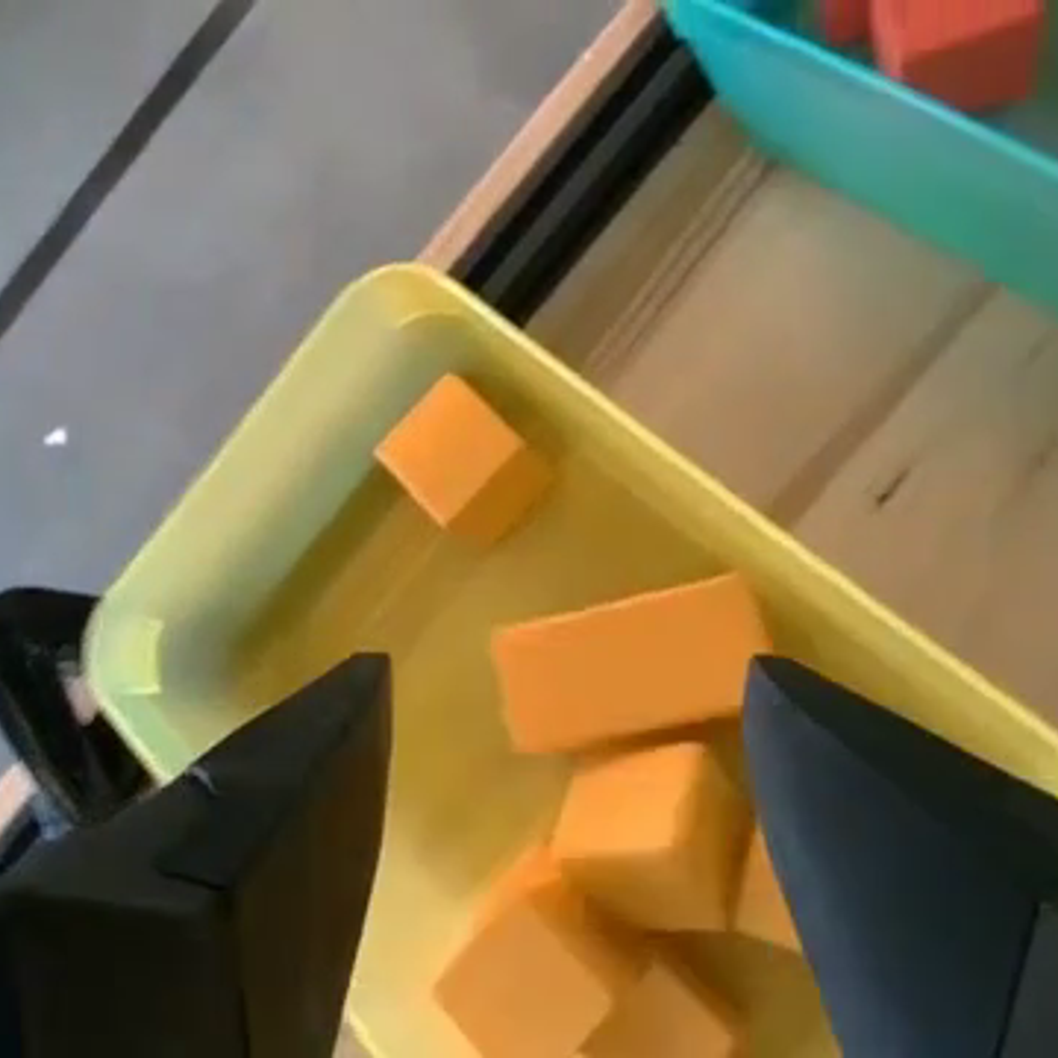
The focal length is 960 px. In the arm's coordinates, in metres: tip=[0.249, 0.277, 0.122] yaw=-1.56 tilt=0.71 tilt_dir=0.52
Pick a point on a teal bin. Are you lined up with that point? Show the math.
Teal bin: pixel (1003, 186)
Where the gripper would land if it went straight down: (757, 749)
Error right in the image ≈ 0.062 m
Error up in the image ≈ 0.102 m
Image right, in the arm's axes = (cos(yaw), sin(yaw)) = (cos(-1.56), sin(-1.56)) = (0.011, -1.000)
Image up, in the arm's axes = (-sin(yaw), cos(yaw)) = (1.000, 0.011)
Move = error right × image right + error up × image up = 0.062 × (0.011, -1.000) + 0.102 × (1.000, 0.011) = (0.103, -0.061) m
New position = tip + move = (0.249, 0.277) + (0.103, -0.061) = (0.352, 0.216) m
Distance to move = √(0.103² + (-0.061)²) = 0.120 m
Lined up (within 0.02 m)? 0.120 ≥ 0.02, so no
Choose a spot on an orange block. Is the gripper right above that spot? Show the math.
Orange block: pixel (618, 671)
Where the gripper would land if it went straight down: (757, 749)
Error right in the image ≈ -0.024 m
Error up in the image ≈ 0.015 m
Image right, in the arm's axes = (cos(yaw), sin(yaw)) = (cos(-1.56), sin(-1.56)) = (0.011, -1.000)
Image up, in the arm's axes = (-sin(yaw), cos(yaw)) = (1.000, 0.011)
Move = error right × image right + error up × image up = -0.024 × (0.011, -1.000) + 0.015 × (1.000, 0.011) = (0.015, 0.024) m
New position = tip + move = (0.249, 0.277) + (0.015, 0.024) = (0.264, 0.301) m
Distance to move = √(0.015² + 0.024²) = 0.028 m
Lined up (within 0.02 m)? 0.028 ≥ 0.02, so no
